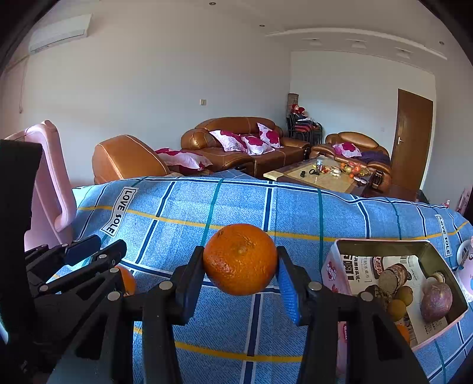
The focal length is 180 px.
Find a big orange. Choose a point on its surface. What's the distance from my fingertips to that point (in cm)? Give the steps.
Where the fingertips would meet: pixel (240, 253), depth ~ 12.9 cm
Big orange: pixel (240, 259), depth ~ 9.2 cm
Ahead = object depth - fingertip depth = 9.2 - 12.9 = -3.7 cm
Right of the fingertips ~ 0.0 cm
Down from the fingertips ~ -0.7 cm
Straight-line distance = sqrt(ahead**2 + right**2 + down**2) = sqrt((-3.7)**2 + 0.0**2 + (-0.7)**2) = 3.8 cm
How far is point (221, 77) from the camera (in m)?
2.336
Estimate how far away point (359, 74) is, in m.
2.478
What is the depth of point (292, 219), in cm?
24.0
